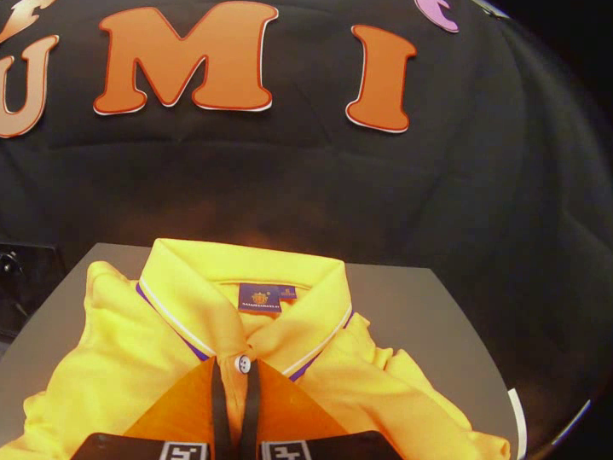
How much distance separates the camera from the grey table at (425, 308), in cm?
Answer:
25.7 cm.
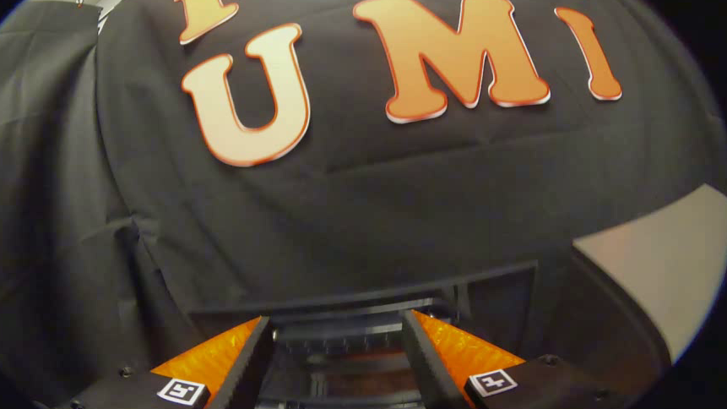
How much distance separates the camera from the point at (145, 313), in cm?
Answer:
51.0 cm.
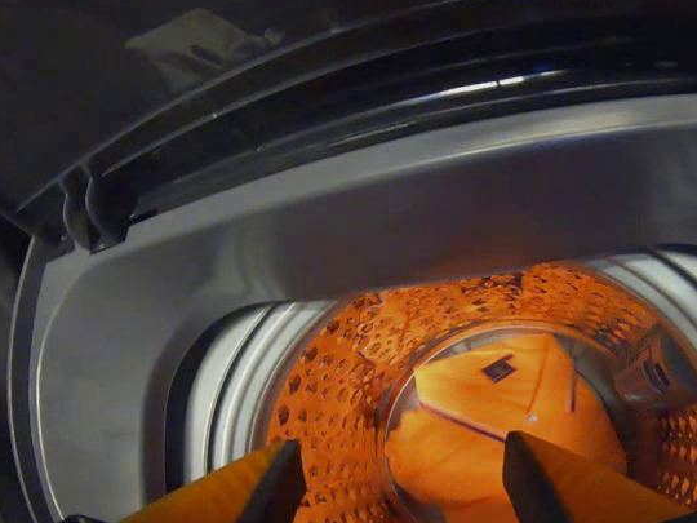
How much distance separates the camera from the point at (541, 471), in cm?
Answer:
10.7 cm.
